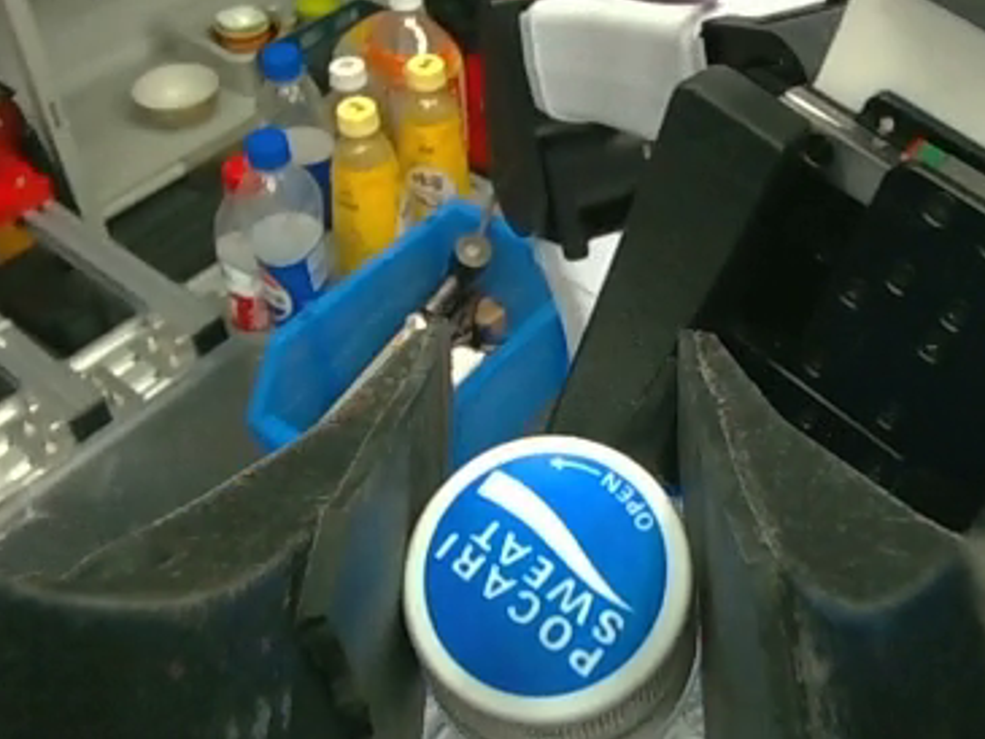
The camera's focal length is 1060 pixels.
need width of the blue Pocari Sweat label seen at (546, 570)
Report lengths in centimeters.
2.4 centimeters

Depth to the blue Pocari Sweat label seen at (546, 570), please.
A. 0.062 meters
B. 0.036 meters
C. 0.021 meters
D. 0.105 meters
D

